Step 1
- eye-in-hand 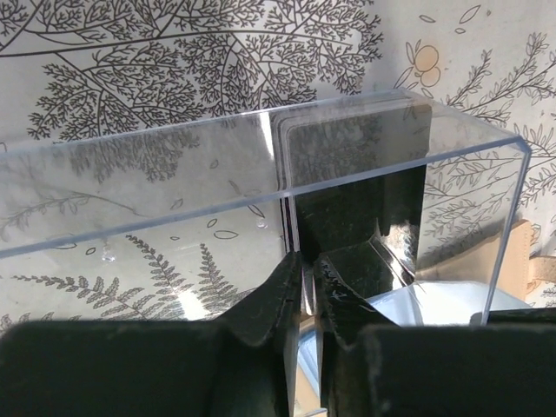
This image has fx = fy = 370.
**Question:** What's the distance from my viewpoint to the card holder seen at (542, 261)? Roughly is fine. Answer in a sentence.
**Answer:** From where the picture was taken, the card holder seen at (542, 261) is about 21 cm away.

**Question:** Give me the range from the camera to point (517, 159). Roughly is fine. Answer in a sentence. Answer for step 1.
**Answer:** Point (517, 159) lies at roughly 17 cm from the camera.

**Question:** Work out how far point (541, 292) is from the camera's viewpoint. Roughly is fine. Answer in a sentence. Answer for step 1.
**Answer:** From the lens, point (541, 292) is about 24 cm away.

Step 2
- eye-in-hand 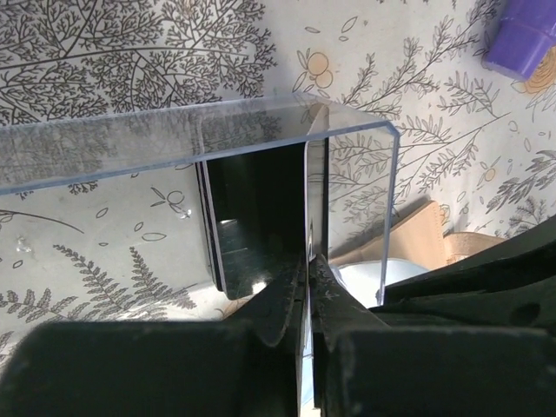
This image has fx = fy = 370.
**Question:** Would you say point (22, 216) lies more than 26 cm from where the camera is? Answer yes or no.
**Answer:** No

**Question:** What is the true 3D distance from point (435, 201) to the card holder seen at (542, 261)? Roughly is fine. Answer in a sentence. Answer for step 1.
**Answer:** The actual distance between point (435, 201) and the card holder seen at (542, 261) is close to 10 cm.

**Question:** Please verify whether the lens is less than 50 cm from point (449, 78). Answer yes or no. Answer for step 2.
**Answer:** Yes

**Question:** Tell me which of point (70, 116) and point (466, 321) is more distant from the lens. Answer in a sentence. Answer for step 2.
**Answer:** Of point (70, 116) and point (466, 321), the more distant from the viewpoint is point (70, 116).

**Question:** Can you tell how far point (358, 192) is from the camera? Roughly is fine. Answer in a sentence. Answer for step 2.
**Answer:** The z-distance from the camera to point (358, 192) is 20 cm.

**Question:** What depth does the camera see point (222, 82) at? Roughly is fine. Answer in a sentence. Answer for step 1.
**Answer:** Seen from the camera, point (222, 82) lies at a depth of 13 cm.

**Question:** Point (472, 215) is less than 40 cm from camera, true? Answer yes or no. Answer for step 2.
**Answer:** Yes

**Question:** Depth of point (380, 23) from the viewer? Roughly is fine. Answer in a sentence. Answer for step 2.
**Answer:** By my estimate, point (380, 23) is 17 cm from the camera.

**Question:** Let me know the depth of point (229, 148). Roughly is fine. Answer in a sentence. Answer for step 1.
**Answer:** From where the picture was taken, point (229, 148) is about 13 cm away.

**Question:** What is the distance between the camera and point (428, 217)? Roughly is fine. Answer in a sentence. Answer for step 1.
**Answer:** Point (428, 217) is at a depth of 18 cm.

